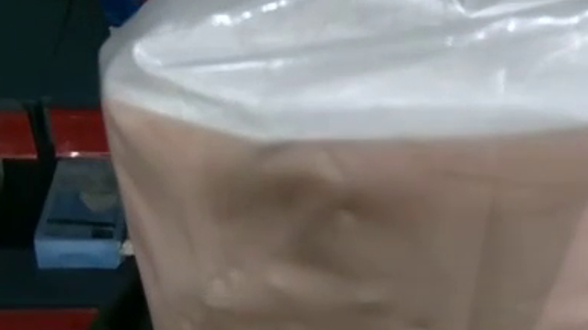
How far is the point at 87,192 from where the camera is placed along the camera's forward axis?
2.596 feet

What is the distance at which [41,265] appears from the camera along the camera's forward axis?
750 mm

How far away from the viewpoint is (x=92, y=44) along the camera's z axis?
1.455ft

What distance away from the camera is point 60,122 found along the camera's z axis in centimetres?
40.1

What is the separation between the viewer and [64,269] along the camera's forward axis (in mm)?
755

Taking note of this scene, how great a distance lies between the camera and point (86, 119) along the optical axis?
0.400 m

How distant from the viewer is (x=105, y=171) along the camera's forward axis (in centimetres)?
81.9

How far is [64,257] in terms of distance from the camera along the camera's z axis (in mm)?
745

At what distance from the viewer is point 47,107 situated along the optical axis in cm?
39.8
